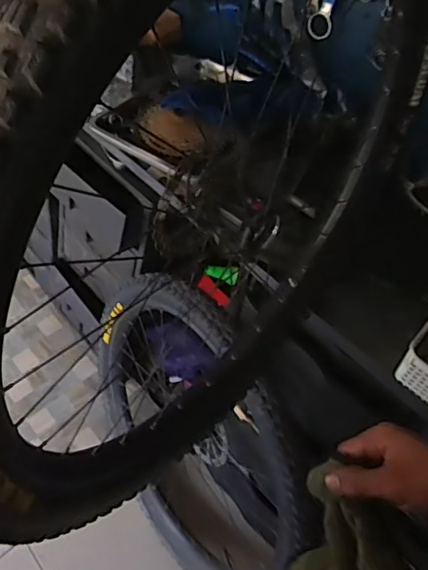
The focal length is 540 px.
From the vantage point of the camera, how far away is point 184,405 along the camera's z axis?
2.425ft

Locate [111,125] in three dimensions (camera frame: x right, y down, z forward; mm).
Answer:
(-205, -320, 1043)

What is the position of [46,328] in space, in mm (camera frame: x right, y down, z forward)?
(-552, 141, 1775)

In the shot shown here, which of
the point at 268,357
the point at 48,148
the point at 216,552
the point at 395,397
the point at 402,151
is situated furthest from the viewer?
the point at 216,552

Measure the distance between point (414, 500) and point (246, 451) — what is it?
2.555 ft

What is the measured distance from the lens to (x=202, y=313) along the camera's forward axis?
3.463 ft

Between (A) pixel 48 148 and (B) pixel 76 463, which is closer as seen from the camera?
(A) pixel 48 148

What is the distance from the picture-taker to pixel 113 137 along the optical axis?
1.025 meters

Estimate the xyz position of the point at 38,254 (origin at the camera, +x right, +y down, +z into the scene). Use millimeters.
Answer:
(-577, -101, 1736)

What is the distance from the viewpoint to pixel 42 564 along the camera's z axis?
136.6cm

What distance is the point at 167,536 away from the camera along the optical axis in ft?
4.678

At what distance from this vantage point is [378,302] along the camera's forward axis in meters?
0.908

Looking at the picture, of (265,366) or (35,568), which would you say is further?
(35,568)

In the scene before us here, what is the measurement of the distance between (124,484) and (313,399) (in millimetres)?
417

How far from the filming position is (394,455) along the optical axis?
0.531 meters

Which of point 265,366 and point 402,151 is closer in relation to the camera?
point 402,151

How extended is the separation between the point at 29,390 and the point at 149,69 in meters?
1.007

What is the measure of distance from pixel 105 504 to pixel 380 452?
0.307 metres

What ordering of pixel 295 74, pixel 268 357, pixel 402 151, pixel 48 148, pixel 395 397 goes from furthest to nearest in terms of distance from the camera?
pixel 295 74 → pixel 268 357 → pixel 395 397 → pixel 402 151 → pixel 48 148

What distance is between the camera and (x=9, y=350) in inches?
68.49

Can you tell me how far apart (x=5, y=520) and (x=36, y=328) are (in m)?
1.383

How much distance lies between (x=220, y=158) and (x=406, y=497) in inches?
26.23

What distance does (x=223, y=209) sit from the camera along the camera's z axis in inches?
22.41
